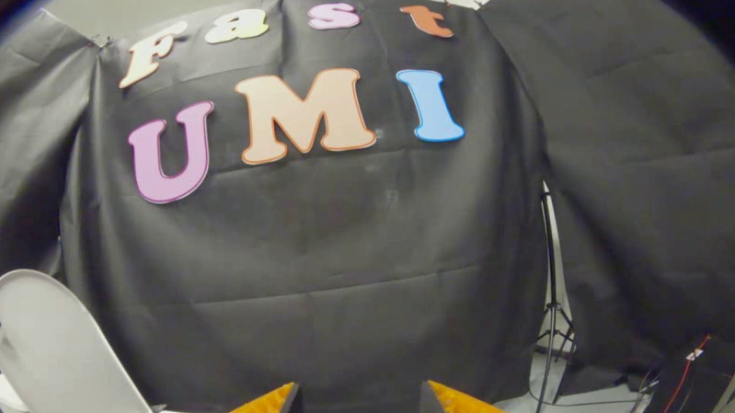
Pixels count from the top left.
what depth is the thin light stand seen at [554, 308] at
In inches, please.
approx. 29.7 inches
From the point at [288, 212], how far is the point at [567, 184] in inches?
approx. 31.6 inches
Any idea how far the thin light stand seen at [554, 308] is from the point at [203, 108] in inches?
approx. 49.1 inches
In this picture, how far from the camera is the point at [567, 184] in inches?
approx. 30.0 inches
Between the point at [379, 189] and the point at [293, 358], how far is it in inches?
approx. 19.0 inches
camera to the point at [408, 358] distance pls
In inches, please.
approx. 23.6 inches
